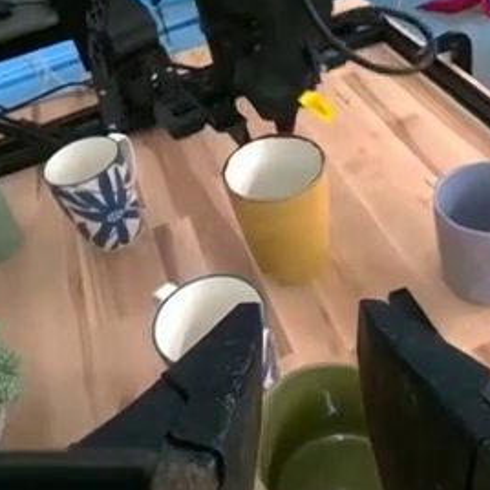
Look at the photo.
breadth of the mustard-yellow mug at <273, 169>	3 inches
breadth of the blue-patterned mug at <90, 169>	3 inches
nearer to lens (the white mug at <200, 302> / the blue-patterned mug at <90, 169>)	the white mug
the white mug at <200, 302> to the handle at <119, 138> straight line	10 inches
